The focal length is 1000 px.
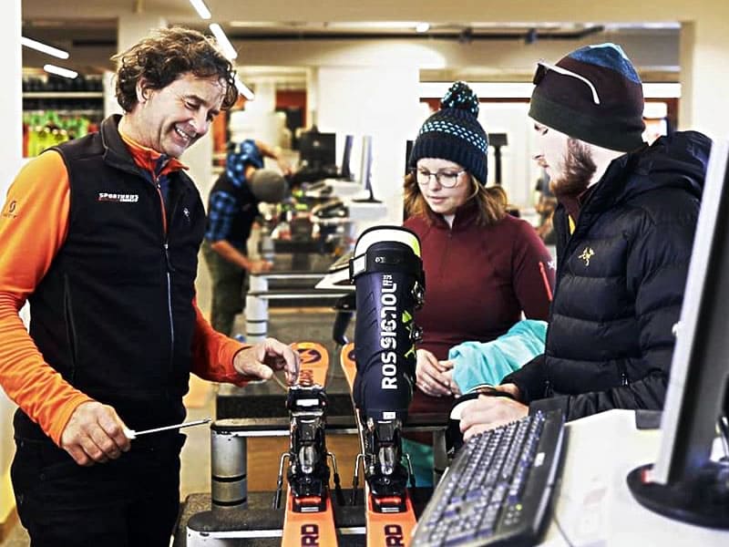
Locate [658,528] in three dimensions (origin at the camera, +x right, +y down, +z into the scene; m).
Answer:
(0.27, 0.23, 0.91)

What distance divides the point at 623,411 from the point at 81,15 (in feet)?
25.2

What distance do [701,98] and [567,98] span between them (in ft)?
22.4

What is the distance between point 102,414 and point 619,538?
3.14 ft

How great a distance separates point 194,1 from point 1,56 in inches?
124

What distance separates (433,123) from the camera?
2.48m

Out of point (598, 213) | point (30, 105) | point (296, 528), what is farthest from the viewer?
point (30, 105)

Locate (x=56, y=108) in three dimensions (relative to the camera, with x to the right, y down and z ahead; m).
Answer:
(-2.87, -1.53, 9.29)

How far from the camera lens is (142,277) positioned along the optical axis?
1.85m

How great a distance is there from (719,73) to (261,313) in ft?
17.2

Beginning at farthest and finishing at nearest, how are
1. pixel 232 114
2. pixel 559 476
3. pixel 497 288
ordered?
pixel 232 114, pixel 497 288, pixel 559 476

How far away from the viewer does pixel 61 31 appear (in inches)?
448

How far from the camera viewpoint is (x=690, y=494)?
0.94 m

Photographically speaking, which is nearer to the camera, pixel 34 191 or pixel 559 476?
pixel 559 476

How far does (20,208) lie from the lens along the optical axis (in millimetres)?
1727

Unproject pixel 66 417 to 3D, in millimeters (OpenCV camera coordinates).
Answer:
(-485, 235, 1620)

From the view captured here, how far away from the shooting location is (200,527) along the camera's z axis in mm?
1414

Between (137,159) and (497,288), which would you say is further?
(497,288)

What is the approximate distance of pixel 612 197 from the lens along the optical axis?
5.03 ft

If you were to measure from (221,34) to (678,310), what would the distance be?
6.86 meters

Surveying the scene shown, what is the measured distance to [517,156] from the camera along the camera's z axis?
11023 millimetres

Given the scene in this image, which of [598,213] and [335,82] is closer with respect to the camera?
[598,213]

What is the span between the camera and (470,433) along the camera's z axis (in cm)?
144
